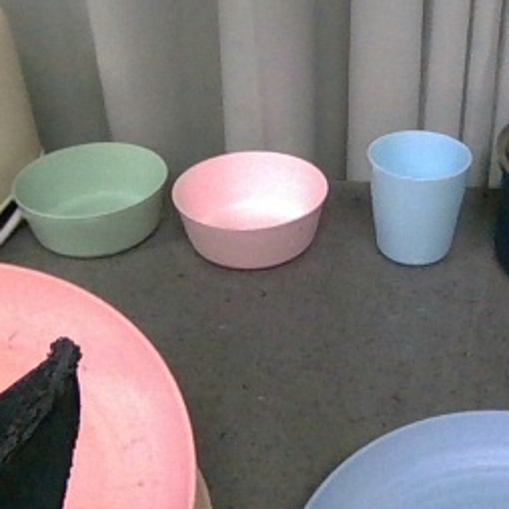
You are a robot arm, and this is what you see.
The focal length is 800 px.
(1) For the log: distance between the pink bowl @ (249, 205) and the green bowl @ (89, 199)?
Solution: 13.4 centimeters
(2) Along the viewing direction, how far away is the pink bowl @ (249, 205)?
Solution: 64.6 centimeters
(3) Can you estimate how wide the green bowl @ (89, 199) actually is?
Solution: 11.0 centimeters
